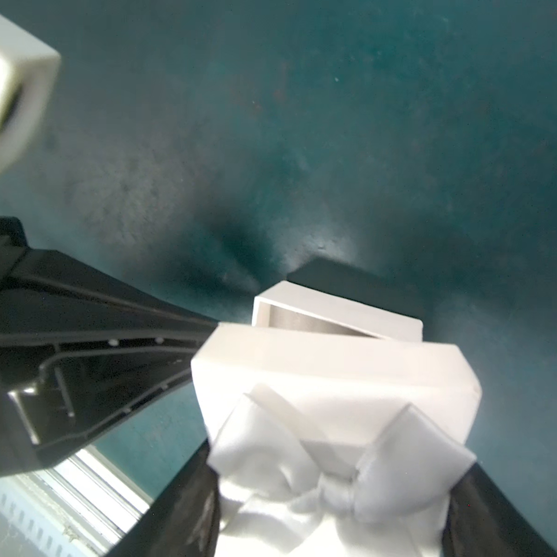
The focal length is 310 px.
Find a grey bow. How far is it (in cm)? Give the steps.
Pixel: (408, 469)
Opposite edges: (209, 464), (449, 489)
Size in pixels = sqrt((449 - 209)^2 + (489 - 464)^2) = 241 px
True size: about 5.6 cm
Depth = focal length * true size / size in pixels = 310 * 5.6 / 241 = 7.2 cm
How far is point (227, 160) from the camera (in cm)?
16.4
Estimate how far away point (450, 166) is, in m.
0.14
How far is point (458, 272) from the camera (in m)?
0.14
